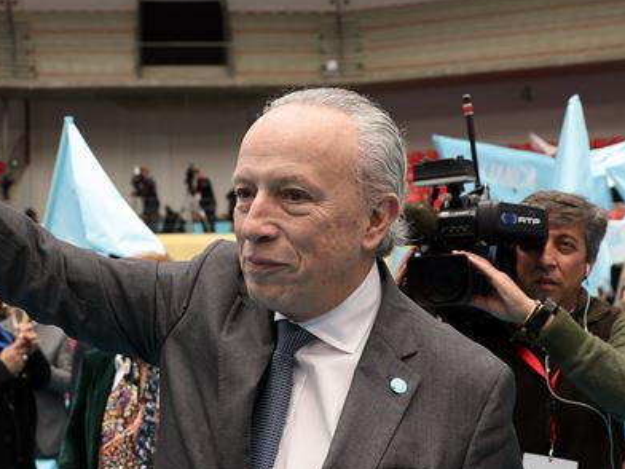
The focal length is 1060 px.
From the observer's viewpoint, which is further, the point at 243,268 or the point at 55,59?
the point at 55,59

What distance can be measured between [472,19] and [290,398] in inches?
786

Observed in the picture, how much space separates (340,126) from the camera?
1.31m

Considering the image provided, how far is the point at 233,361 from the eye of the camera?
133cm

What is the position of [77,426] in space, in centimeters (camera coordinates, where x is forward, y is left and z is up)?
(317, 71, -58)

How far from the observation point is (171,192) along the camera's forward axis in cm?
2119

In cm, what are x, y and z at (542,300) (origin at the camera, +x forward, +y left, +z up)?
(219, -47, -13)

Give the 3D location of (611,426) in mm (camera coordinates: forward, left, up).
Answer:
(2316, -639, -412)

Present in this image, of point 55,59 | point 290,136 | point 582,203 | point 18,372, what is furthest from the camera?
point 55,59

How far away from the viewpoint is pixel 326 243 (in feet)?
4.27

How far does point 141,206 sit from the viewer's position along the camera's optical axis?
65.5 feet

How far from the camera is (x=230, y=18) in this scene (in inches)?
816

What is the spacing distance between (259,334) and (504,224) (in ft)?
2.50

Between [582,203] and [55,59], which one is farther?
[55,59]

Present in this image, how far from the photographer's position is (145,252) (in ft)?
13.2

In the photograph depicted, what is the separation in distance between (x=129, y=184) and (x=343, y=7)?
5.46 metres

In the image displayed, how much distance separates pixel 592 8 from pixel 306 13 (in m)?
5.34

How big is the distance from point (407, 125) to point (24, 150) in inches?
296

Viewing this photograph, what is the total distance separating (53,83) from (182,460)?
62.8 feet

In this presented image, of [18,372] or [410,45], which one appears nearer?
[18,372]

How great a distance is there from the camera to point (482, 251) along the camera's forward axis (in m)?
2.06

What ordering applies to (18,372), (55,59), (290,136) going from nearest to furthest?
(290,136), (18,372), (55,59)

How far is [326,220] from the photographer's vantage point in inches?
50.9
